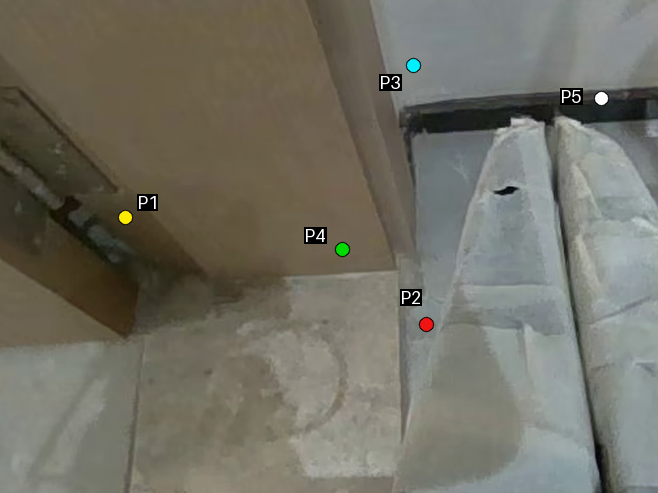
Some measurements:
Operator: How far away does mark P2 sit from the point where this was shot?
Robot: about 0.806 meters
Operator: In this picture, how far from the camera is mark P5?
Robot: about 0.818 meters
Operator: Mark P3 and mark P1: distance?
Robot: about 0.282 meters
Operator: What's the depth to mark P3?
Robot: about 0.779 meters
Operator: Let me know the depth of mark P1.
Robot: about 0.734 meters
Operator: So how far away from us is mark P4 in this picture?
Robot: about 0.769 meters
